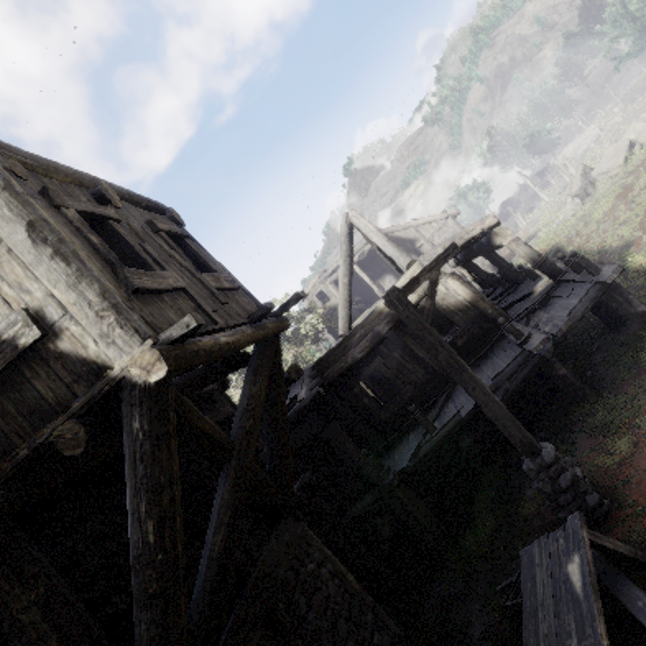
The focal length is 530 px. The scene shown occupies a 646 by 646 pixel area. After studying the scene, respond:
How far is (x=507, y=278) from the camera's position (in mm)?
19984

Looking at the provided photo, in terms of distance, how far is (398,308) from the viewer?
8864 mm

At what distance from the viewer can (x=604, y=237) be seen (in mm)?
20434

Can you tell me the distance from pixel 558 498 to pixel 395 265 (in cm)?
1447

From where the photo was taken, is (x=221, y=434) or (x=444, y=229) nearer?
(x=221, y=434)

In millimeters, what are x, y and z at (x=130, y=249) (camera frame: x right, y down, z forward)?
(-2322, -924, 6417)

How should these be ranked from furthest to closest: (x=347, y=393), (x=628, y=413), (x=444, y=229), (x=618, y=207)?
(x=444, y=229), (x=618, y=207), (x=347, y=393), (x=628, y=413)

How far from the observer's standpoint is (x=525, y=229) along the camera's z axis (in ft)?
188

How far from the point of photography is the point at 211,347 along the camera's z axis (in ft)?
18.7

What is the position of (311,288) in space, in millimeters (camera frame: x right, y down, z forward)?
(-786, -2648, 38085)

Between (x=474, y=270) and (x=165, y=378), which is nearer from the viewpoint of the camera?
(x=165, y=378)

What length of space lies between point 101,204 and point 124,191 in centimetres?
115

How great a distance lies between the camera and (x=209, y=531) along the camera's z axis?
628 centimetres

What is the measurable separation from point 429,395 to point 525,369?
3301 mm

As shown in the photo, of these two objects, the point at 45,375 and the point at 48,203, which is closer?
the point at 45,375

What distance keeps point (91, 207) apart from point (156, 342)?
240 cm

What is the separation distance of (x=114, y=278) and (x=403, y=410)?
36.0 feet

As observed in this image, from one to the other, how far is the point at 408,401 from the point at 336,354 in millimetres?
2415

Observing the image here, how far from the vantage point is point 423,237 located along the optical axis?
38098 mm

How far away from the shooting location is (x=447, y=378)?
14670mm

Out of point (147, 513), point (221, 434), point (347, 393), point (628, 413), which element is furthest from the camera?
point (347, 393)

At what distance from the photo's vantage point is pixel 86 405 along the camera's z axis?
15.8 feet
